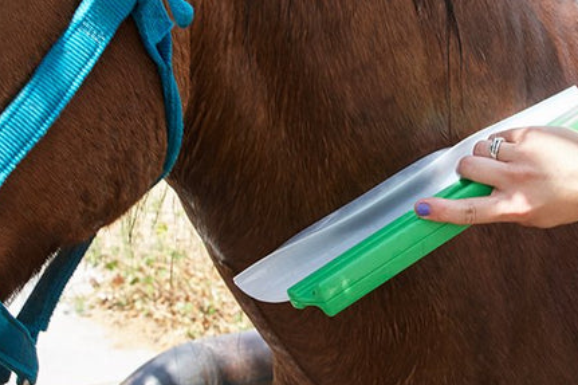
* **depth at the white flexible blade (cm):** 117.5
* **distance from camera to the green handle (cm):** 114.0
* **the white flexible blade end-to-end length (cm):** 28.9
